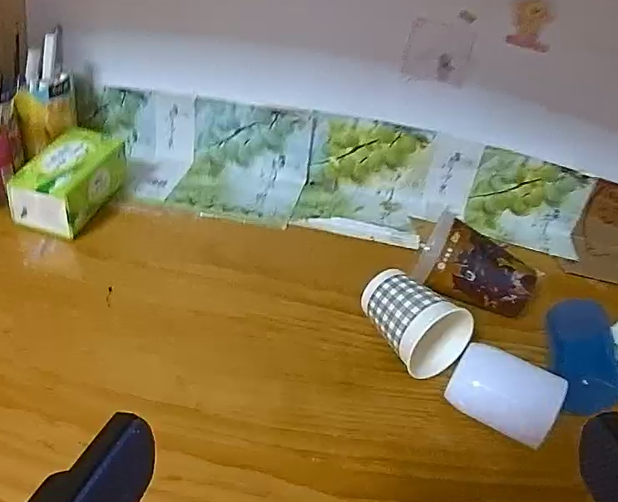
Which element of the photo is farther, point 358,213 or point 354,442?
point 358,213

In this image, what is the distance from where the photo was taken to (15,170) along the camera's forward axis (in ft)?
1.834

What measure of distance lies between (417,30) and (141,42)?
33.5 cm

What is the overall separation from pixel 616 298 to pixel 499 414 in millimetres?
300

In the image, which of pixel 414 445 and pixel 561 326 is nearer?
pixel 414 445

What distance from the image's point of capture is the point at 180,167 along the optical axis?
2.156 feet

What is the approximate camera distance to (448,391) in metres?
0.382

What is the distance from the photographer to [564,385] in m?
0.354

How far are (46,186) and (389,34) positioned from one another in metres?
0.405

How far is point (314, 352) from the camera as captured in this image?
0.438m

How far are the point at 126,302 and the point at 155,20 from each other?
34.4 cm

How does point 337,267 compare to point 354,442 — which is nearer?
point 354,442

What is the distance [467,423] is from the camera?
1.280ft

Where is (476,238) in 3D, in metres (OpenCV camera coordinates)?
(0.160, -0.013, 0.475)

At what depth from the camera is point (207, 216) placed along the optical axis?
580mm

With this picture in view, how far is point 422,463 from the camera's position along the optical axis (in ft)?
1.175

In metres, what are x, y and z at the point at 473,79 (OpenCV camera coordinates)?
(0.183, -0.197, 0.538)
